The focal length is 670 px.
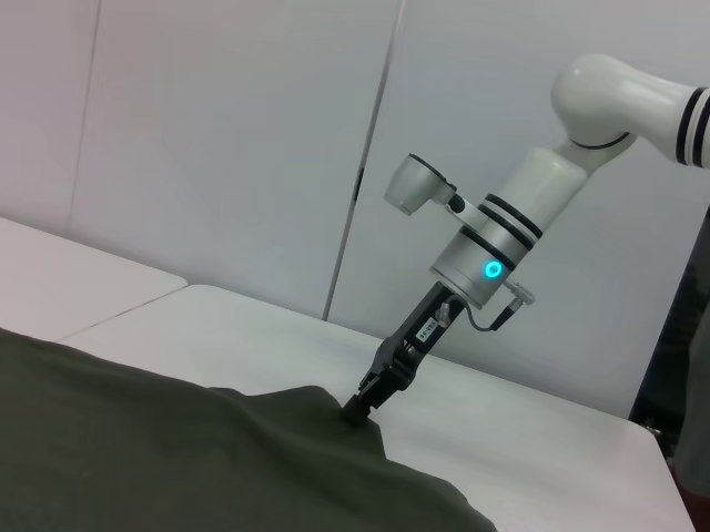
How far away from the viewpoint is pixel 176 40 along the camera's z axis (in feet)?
2.753

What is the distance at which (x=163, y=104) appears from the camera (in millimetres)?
862

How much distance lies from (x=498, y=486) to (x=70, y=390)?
0.359 m

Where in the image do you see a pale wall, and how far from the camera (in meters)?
(221, 134), 0.852 meters

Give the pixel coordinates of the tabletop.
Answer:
(132, 303)

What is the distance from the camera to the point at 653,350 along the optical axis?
79.4 centimetres

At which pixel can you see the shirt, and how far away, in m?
(166,454), 0.490 m

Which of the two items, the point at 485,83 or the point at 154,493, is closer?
the point at 154,493

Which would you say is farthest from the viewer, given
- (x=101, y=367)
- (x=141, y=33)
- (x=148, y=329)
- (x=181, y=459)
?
(x=141, y=33)

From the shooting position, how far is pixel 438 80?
77.6 centimetres

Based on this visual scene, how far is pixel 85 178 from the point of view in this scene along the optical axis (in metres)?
0.912

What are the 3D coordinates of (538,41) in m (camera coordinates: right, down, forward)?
(0.208, -0.250, 0.743)

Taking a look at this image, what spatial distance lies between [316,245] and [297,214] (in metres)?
0.046

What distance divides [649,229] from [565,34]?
235mm

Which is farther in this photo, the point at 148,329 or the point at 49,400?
the point at 148,329

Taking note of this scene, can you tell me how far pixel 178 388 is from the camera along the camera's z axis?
580 millimetres

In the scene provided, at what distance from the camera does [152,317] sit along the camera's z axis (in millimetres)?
737

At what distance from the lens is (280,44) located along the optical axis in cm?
81.0

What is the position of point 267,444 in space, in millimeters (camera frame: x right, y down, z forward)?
(-61, 135, 523)

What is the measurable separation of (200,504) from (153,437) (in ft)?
0.278
